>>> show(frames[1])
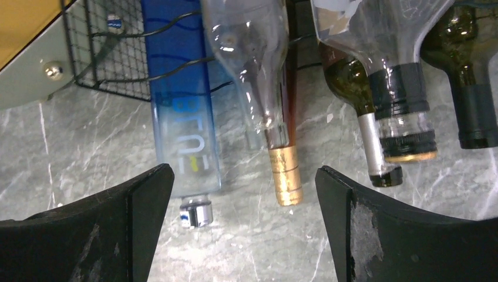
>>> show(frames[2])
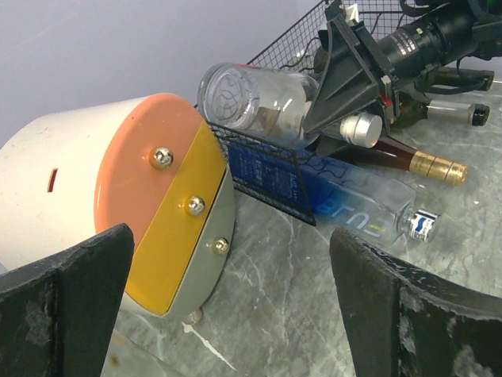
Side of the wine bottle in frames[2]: right.
